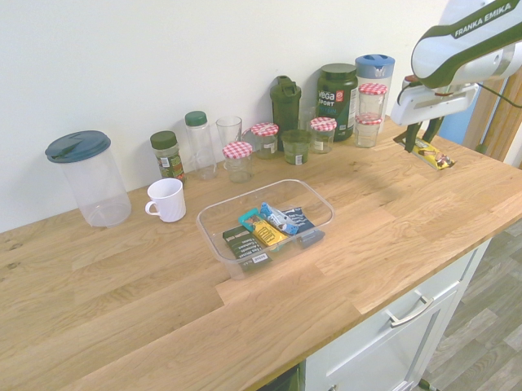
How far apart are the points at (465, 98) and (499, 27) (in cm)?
33.5
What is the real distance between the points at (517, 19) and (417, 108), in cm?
29.5
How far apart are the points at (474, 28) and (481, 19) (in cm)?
1.4
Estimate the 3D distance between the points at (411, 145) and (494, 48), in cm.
35.3
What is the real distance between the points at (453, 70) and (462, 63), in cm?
2.1
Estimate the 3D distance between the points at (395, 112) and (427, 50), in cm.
18.2
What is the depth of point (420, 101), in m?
0.680
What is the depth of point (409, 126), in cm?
75.3
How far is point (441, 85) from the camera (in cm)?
54.4
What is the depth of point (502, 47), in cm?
43.4
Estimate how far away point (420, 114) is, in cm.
70.2
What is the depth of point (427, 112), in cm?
70.7
